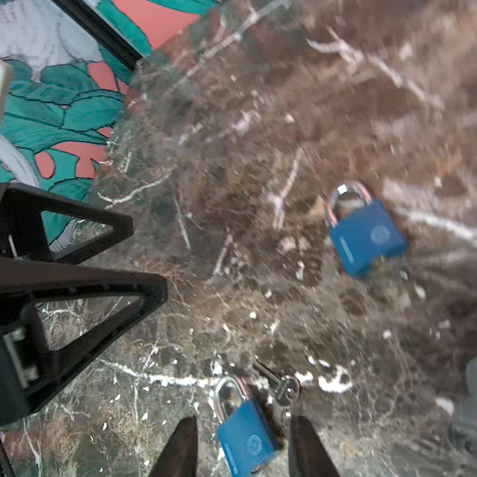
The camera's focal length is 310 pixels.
<question>Say the silver key near (x=471, y=436) is blown rightward. Does it drift toward the middle or the edge of the image?</question>
<answer>The edge.</answer>
<question>Would a line sliding down from the top of the photo reach the small padlock near (x=248, y=442) before the blue padlock near (x=364, y=236)?</question>
<answer>No.</answer>
<question>If y coordinates were measured upward from the bottom edge of the photo, which of the blue padlock near (x=364, y=236) or the small padlock near (x=248, y=442) would have the larger y?</question>
<answer>The blue padlock.</answer>
<question>In a mirrored, selfie-style preview of this shot, which way from the silver key near (x=471, y=436) is the small padlock near (x=248, y=442): right or left?</question>
<answer>Right.</answer>
<question>Picture this frame reflected across its horizontal center line. On which side of the blue padlock near (x=364, y=236), right or left, does the small padlock near (x=248, y=442) land?</question>
<answer>Left.</answer>
<question>Suppose a sheet of paper hides the photo's right half. Would most of the blue padlock near (x=364, y=236) be hidden?</question>
<answer>Yes.</answer>
